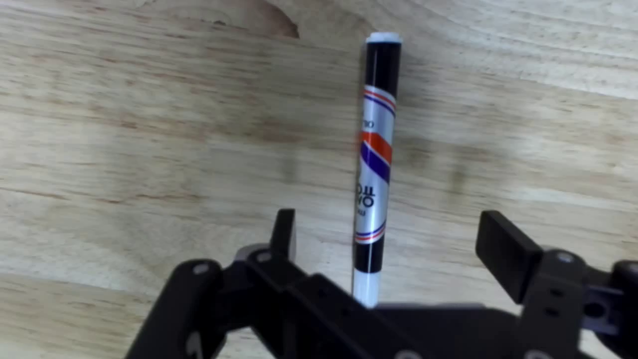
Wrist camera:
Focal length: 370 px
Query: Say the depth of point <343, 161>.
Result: Roughly 19.1 centimeters
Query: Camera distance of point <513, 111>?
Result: Roughly 18.3 centimeters
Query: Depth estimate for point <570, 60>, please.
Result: Roughly 17.6 centimeters
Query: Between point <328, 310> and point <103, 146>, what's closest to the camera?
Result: Point <328, 310>
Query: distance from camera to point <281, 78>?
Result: Roughly 18.0 centimeters
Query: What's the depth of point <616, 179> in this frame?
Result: Roughly 19.2 centimeters
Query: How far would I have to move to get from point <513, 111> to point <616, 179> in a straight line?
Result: Roughly 6.8 centimeters
